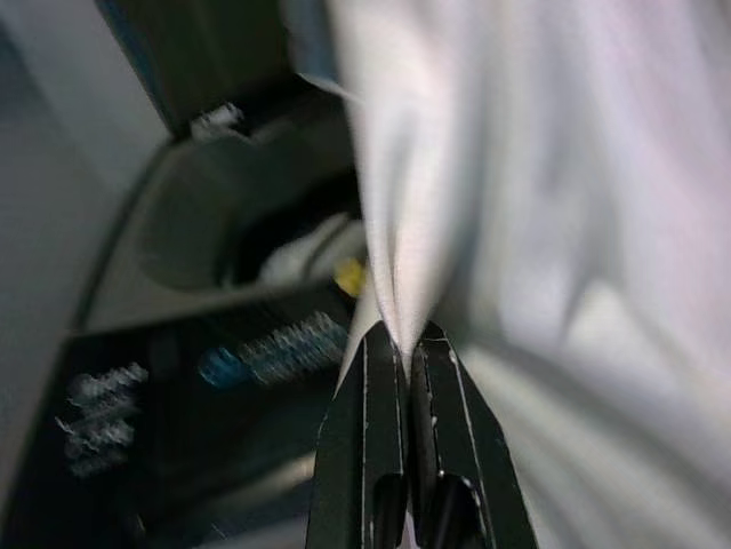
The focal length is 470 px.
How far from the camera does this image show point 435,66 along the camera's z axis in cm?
10.2

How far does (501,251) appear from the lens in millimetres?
104

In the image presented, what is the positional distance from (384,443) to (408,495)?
0.037 ft

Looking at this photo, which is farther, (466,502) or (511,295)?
(511,295)

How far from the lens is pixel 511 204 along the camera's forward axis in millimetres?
104

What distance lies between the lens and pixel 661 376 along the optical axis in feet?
0.299

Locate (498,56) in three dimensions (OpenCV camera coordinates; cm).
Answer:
(2.9, -4.8, 10.4)

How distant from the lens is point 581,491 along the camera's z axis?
0.328 ft

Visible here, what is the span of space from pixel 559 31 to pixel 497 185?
0.037 meters

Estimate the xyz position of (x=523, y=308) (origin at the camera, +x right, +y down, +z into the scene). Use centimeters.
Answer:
(3.4, 0.8, 10.3)

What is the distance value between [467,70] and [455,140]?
0.67 inches

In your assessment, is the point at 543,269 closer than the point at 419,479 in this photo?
No

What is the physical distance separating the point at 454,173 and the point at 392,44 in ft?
0.113

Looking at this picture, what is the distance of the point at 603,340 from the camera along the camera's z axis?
96 millimetres

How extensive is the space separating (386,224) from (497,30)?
0.167 feet

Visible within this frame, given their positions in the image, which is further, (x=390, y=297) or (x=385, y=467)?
(x=390, y=297)

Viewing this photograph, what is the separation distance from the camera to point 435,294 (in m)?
0.095

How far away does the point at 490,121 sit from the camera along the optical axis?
10.3 centimetres

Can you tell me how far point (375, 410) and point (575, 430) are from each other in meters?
0.051

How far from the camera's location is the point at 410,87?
102 mm

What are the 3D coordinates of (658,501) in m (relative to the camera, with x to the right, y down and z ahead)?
(0.059, 0.046, 0.094)
